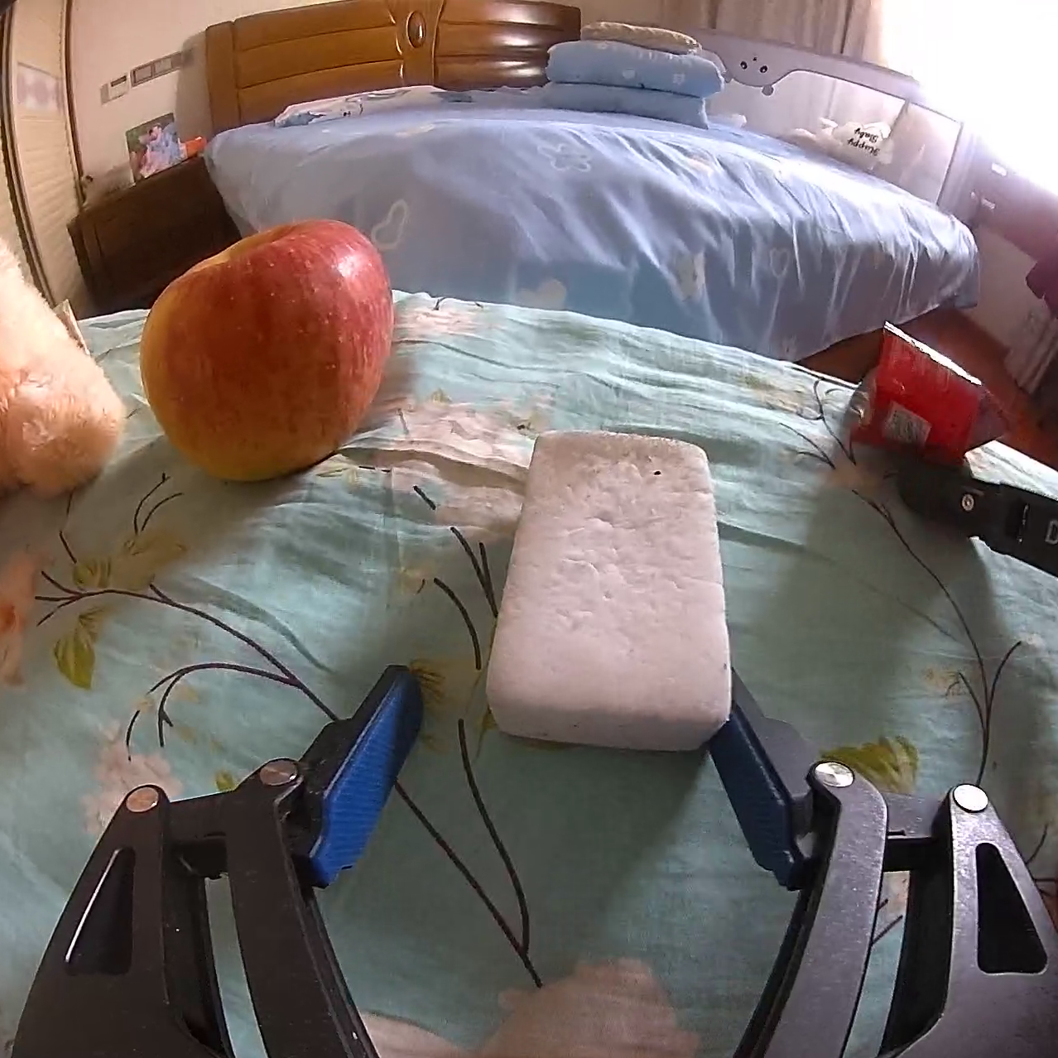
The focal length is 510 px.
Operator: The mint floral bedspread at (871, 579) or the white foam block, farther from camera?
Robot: mint floral bedspread
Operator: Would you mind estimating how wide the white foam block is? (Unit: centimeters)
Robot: 4.6
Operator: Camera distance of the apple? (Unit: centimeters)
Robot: 11.1
